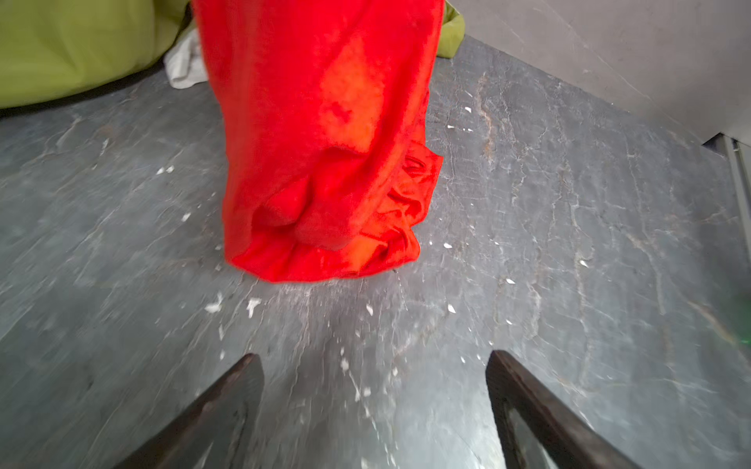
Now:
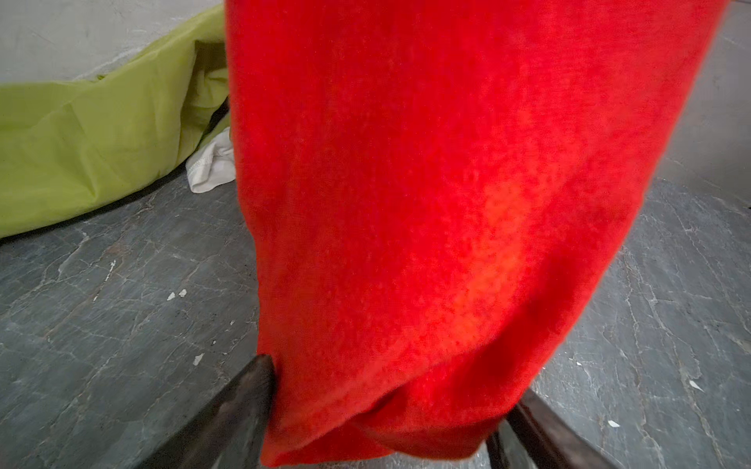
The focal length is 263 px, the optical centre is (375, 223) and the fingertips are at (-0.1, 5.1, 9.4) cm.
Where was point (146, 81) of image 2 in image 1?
out of view
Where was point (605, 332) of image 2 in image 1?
[526, 224]
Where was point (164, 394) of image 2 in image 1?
[160, 237]
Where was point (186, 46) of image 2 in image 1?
out of view
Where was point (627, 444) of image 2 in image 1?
[516, 294]
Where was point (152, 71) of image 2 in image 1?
out of view
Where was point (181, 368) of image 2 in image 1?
[172, 222]
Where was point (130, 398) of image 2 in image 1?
[133, 238]
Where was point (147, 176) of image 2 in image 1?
[126, 63]
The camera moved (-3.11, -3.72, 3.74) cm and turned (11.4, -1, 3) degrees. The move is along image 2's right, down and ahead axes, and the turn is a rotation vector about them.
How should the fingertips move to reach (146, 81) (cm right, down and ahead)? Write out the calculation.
In image 1: out of view, so can't triangulate
Depth ≈ 20.5 cm
Right of the camera ≈ -18.0 cm
Down from the camera ≈ -10.4 cm
From the fingertips = (right, down, depth) − fingertips = (-18.0, -10.4, 20.5) − (-0.1, 5.1, 9.4) = (-17.9, -15.5, 11.1) cm
Between the fingers? no
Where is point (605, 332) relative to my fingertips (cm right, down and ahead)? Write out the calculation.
In image 1: (526, 224)
Lens distortion: small
With the camera's turn undone = (526, 224) rotated by (-11.4, 1, -3) degrees = (536, 269)
Shift in x = 536 − 605 = -69 px
Pixels from centre = 536 − 375 = 161 px
Depth = (focal length × move right − pixels from centre × move ahead) ÷ shift = (263 × (-3.11) − 161 × 3.74) ÷ (-69) = (-817.93 − 602.14) ÷ (-69) = -1420.07 ÷ (-69) = 20.6 cm
Right of the camera ≈ 18.1 cm
Down from the camera ≈ 8.0 cm
From the fingertips = (right, down, depth) − fingertips = (18.1, 8.0, 20.6) − (-0.1, 5.1, 9.4) = (18.2, 2.9, 11.2) cm
Between the fingers? no
